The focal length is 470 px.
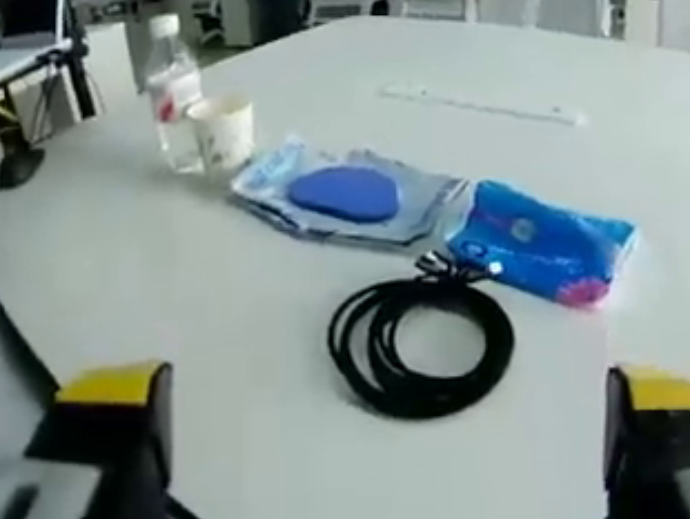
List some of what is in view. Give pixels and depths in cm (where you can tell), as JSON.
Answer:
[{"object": "clear water bottle", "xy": [170, 103]}, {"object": "coiled black cable", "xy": [421, 344]}, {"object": "blue packet", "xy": [541, 241], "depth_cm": 33.1}, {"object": "pale cup", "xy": [221, 134], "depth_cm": 43.4}]

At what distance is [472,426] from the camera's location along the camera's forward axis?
9.45 inches

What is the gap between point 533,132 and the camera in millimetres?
523

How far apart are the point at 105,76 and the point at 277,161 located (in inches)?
75.73

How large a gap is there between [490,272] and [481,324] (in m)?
0.047

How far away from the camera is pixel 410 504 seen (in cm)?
20.9

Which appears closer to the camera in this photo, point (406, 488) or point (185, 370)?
point (406, 488)

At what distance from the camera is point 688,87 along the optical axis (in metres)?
0.618

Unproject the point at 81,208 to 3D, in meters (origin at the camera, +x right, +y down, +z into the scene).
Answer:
(-0.299, -0.044, 0.468)

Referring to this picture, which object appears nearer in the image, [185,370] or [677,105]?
[185,370]

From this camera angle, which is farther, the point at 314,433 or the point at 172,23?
the point at 172,23

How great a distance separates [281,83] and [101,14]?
518.7cm

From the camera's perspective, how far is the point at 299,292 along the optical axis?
342mm

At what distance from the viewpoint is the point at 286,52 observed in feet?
3.073

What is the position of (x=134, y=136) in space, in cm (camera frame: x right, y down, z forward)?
(-31.2, -16.6, 62.1)

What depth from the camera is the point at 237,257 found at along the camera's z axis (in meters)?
0.382

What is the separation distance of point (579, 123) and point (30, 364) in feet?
2.129

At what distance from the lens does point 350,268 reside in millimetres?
360
